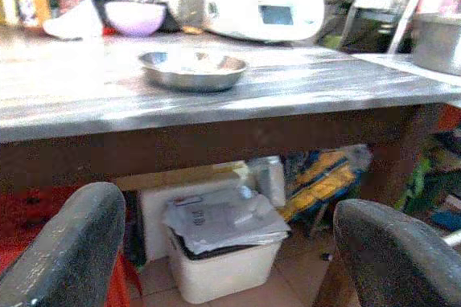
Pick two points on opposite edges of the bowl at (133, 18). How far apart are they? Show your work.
Actual span ≈ 13.2 cm
Opposite edges: (108, 18), (163, 18)
Span in the image = 163 − 108 = 55 px
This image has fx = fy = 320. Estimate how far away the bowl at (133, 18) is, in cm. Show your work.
Depth = focal length × actual span ÷ span in the image = 320 × 13.2 ÷ 55 = 76.8 cm
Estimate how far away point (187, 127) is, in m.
0.409
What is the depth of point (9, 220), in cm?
58.2
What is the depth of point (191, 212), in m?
0.951
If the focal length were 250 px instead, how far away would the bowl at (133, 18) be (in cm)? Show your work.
Depth = focal length × actual span ÷ span in the image = 250 × 13.2 ÷ 55 = 60.0 cm
